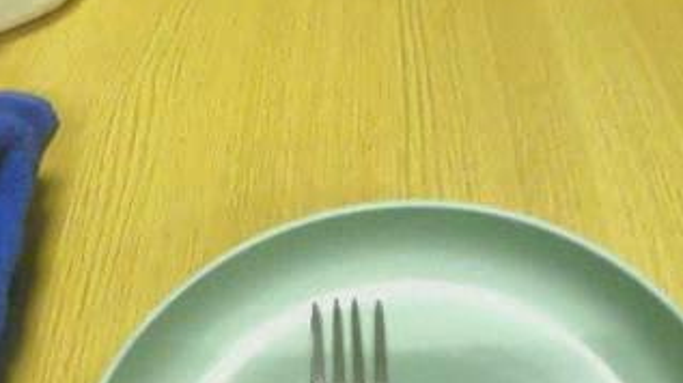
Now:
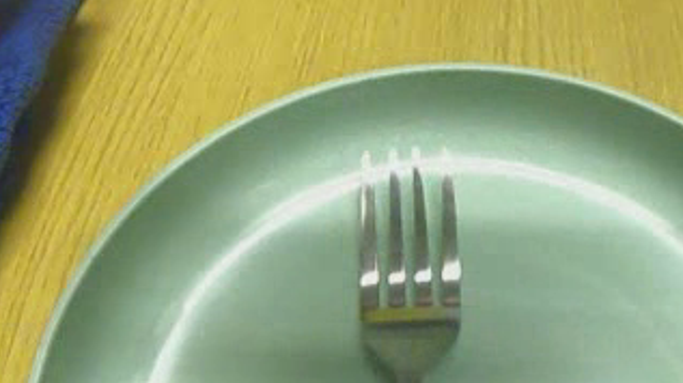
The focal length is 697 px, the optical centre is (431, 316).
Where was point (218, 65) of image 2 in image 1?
[166, 210]
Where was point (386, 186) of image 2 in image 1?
[330, 316]
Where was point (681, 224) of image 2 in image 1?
[563, 316]
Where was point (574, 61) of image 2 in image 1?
[466, 171]
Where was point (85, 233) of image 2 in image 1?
[80, 370]
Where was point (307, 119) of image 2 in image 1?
[244, 268]
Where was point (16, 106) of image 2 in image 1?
[5, 273]
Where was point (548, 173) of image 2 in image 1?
[447, 287]
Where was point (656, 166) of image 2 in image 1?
[534, 271]
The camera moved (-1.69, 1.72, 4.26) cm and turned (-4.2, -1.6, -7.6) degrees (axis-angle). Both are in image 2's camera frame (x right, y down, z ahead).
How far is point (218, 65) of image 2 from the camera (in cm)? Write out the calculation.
Match in image 1: (166, 210)
Lens distortion: too large to triangulate
Depth by eye ≈ 21.0 cm
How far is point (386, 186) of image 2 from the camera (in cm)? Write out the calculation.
Match in image 1: (330, 316)
Lens distortion: too large to triangulate
Depth by eye ≈ 17.7 cm
